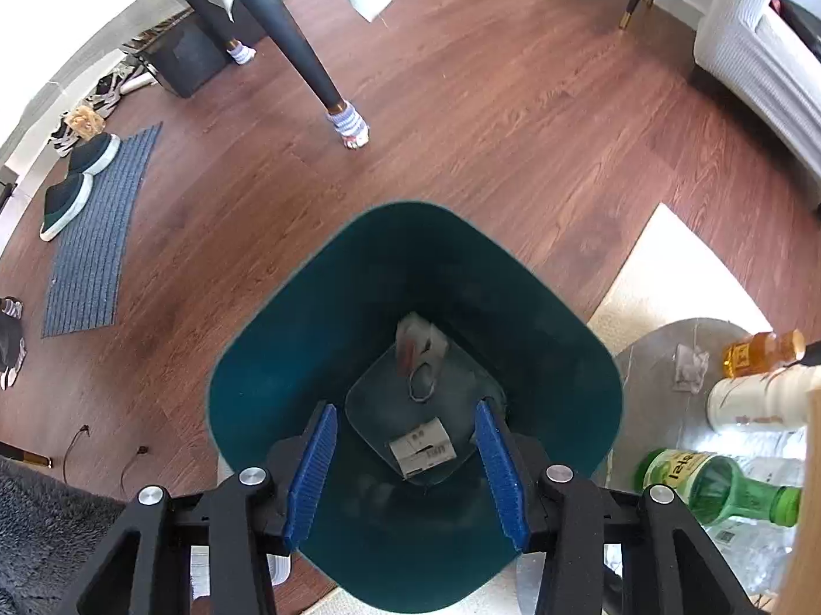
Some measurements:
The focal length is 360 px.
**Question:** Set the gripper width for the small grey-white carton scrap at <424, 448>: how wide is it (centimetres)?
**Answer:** Maybe 7.4 centimetres.

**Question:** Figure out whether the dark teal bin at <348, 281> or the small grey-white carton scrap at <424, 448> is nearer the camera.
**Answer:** The dark teal bin is closer to the camera.

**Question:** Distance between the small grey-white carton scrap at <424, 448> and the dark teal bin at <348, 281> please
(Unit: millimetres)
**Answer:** About 260 millimetres, straight-line.

